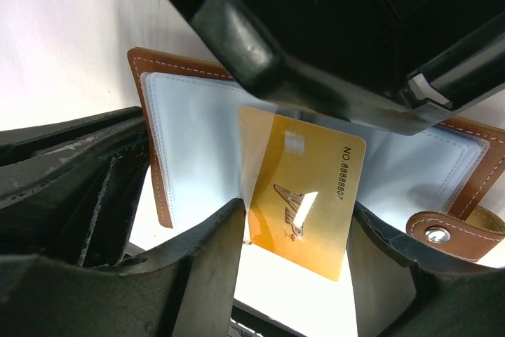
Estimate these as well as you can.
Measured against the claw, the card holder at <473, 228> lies right.
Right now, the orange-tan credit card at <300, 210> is 1.2 centimetres from the gripper tips.
